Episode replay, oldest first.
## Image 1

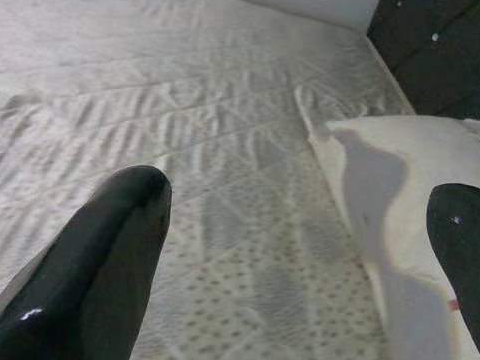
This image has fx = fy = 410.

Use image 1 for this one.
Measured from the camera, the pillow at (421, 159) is 53.5cm away.
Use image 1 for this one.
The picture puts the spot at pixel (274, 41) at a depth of 107.9cm.
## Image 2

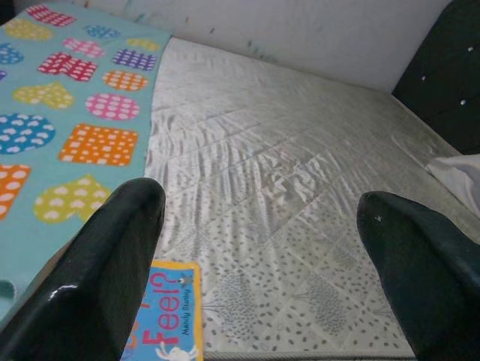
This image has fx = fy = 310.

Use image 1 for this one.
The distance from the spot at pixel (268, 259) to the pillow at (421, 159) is 24.7cm.
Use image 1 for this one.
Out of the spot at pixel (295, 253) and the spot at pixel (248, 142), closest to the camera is the spot at pixel (295, 253).
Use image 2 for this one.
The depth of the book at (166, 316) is 39.2cm.
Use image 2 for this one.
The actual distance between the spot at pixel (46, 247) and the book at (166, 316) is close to 19.8cm.
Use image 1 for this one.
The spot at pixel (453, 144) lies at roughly 55.7cm from the camera.
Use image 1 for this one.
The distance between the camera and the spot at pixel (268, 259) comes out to 52.9cm.
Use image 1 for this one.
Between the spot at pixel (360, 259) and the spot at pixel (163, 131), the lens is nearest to the spot at pixel (360, 259).
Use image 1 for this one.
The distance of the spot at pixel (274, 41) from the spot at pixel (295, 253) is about 70.7cm.
